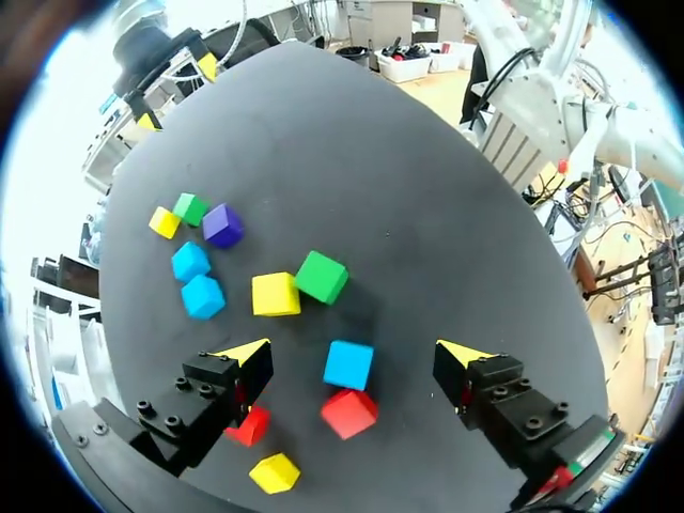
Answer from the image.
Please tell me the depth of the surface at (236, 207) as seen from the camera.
229 mm
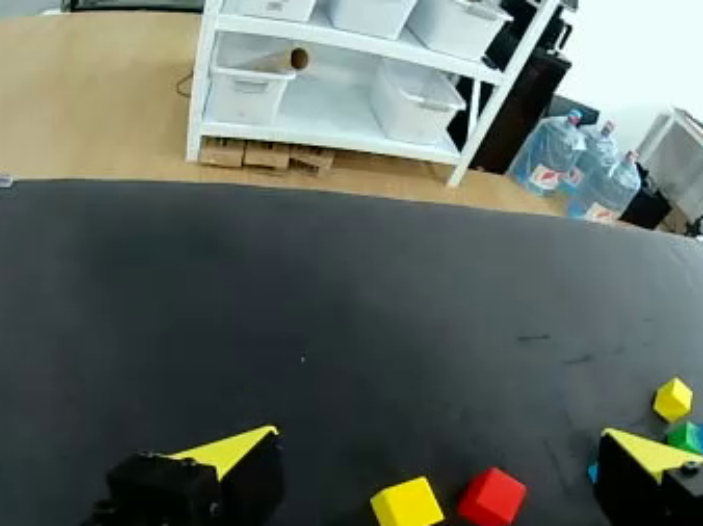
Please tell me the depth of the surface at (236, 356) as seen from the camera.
298 mm
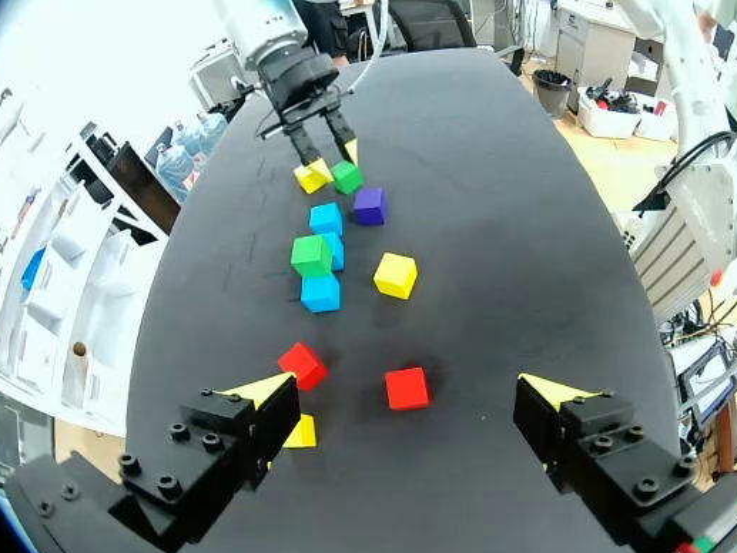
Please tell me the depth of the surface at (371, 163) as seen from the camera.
412 mm
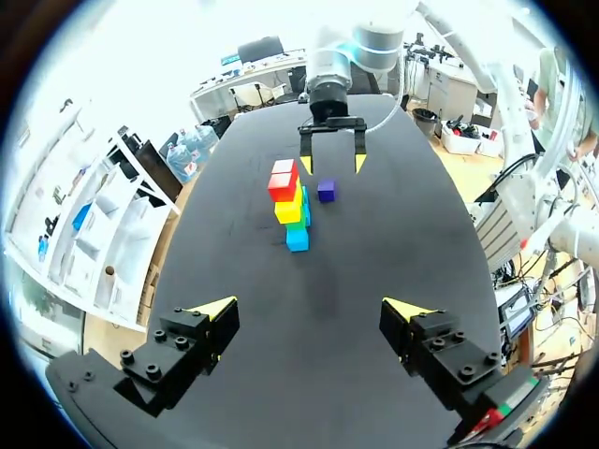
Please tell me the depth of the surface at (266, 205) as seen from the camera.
406 mm
